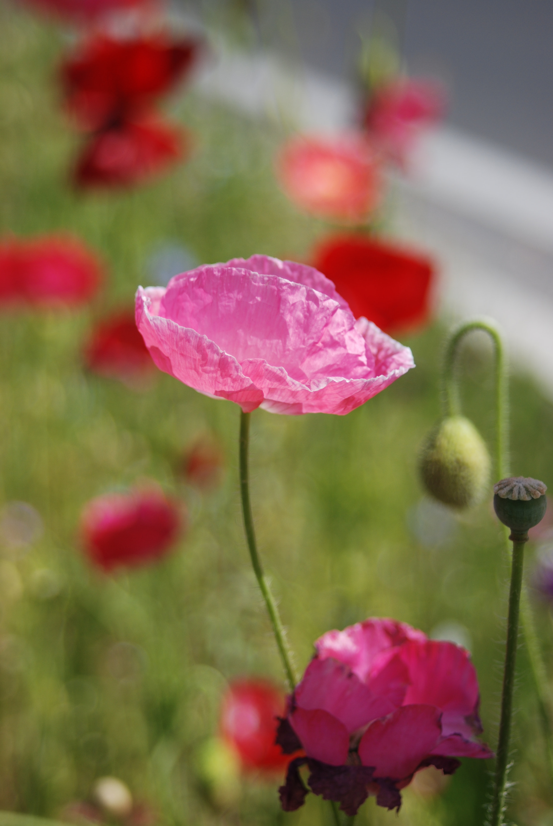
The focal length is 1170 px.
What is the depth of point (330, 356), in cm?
24.0
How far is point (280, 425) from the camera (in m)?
0.725
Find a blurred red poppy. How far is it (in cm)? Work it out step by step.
Pixel: (123, 76)
Opposite edges: (65, 99), (199, 46)
Size in the image = √((199 − 65)² + (99 − 46)²) = 144 px
Physical size ≈ 6.4 cm
Depth = focal length × physical size ÷ size in the image = 1170 × 6.4 ÷ 144 = 52.0 cm
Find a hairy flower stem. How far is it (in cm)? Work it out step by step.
Pixel: (255, 553)
Opposite edges: (242, 412), (292, 690)
Size in the image = √((292 − 242)² + (690 − 412)²) = 282 px
Physical size ≈ 5.7 cm
Depth = focal length × physical size ÷ size in the image = 1170 × 5.7 ÷ 282 = 23.6 cm
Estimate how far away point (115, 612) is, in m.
0.560
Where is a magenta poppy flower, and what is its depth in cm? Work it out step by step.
Pixel: (268, 337)
Opposite edges: (136, 307), (407, 369)
Size in the image = √((407 − 136)² + (369 − 307)²) = 278 px
Physical size ≈ 5.6 cm
Depth = focal length × physical size ÷ size in the image = 1170 × 5.6 ÷ 278 = 23.6 cm
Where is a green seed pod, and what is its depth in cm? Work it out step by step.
Pixel: (455, 462)
Opposite edges: (451, 416), (459, 507)
Size in the image = √((459 − 451)² + (507 − 416)²) = 91 px
Physical size ≈ 2.2 cm
Depth = focal length × physical size ÷ size in the image = 1170 × 2.2 ÷ 91 = 28.3 cm
